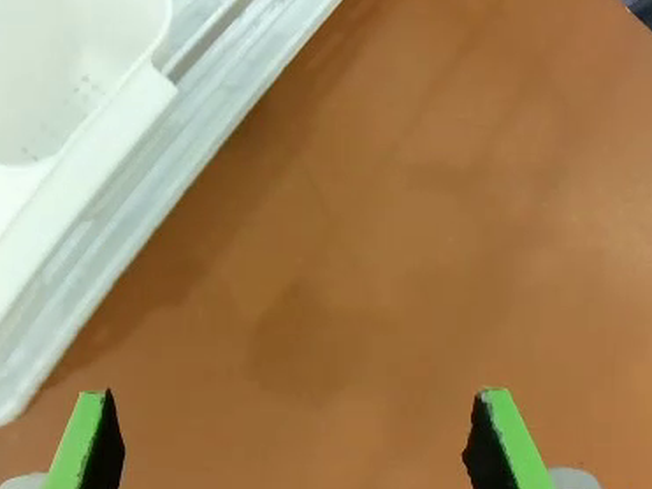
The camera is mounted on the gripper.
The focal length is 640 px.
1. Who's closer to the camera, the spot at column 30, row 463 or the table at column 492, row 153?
The spot at column 30, row 463.
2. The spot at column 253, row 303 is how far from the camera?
31.2cm.
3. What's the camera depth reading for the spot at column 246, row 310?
31.1cm.
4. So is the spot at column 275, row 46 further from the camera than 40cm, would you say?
No.
